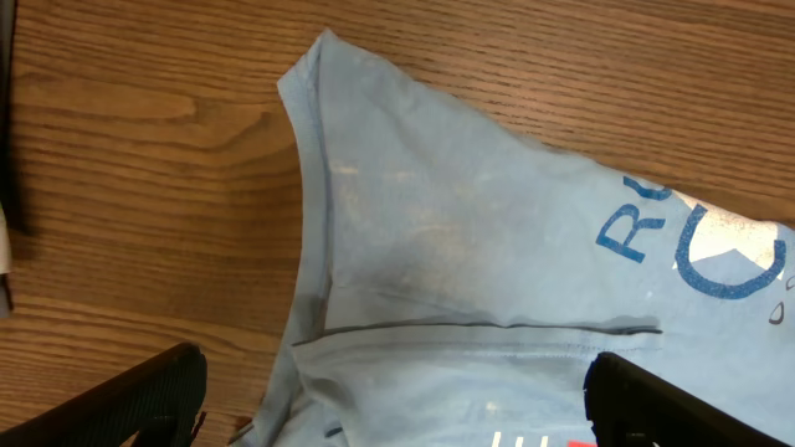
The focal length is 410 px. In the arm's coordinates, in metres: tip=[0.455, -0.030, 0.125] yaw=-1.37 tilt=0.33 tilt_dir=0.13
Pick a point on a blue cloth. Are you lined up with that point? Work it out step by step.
Blue cloth: pixel (472, 248)
Where the gripper would land: (392, 255)
Error right in the image ≈ 0.043 m
Error up in the image ≈ 0.006 m
Image right, in the arm's axes = (cos(yaw), sin(yaw)) = (cos(-1.37), sin(-1.37)) = (0.199, -0.980)
Image up, in the arm's axes = (-sin(yaw), cos(yaw)) = (0.980, 0.199)
Move = error right · image right + error up · image up = 0.043 · (0.199, -0.980) + 0.006 · (0.980, 0.199) = (0.014, -0.041) m
Goal = tip + move = (0.455, -0.030) + (0.014, -0.041) = (0.469, -0.071) m
Distance to move = √(0.014² + (-0.041)²) = 0.043 m
Lined up (within 0.02 m)? 0.043 ≥ 0.02, so no
